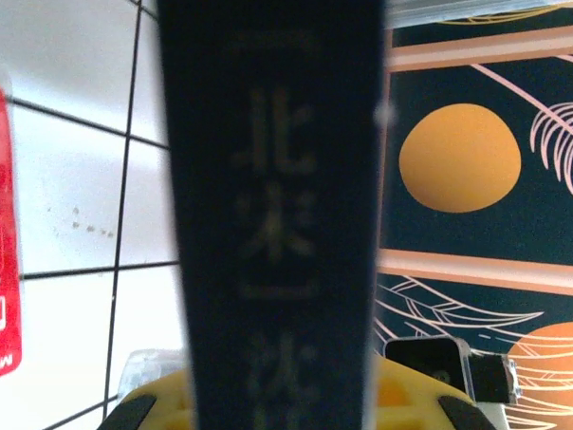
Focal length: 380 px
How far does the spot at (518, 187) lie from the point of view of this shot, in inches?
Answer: 22.5
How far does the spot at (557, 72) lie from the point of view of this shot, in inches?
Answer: 22.1
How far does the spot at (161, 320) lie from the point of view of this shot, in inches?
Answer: 12.9
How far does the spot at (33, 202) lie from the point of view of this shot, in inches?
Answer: 8.7
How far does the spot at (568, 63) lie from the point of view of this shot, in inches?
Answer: 21.9
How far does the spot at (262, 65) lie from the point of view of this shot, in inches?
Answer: 1.7
